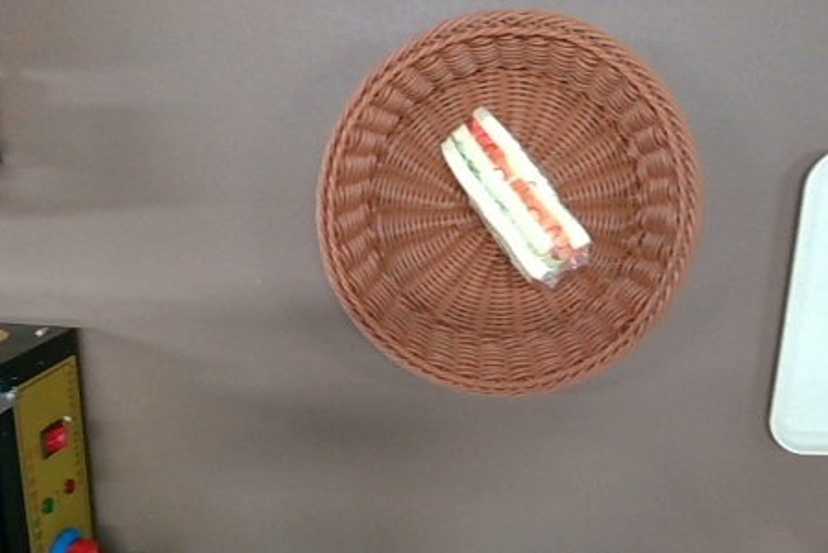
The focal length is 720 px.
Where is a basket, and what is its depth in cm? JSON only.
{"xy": [422, 276], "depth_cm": 60.7}
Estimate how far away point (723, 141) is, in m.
0.57
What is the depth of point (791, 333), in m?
0.61
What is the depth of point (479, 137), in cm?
53.4
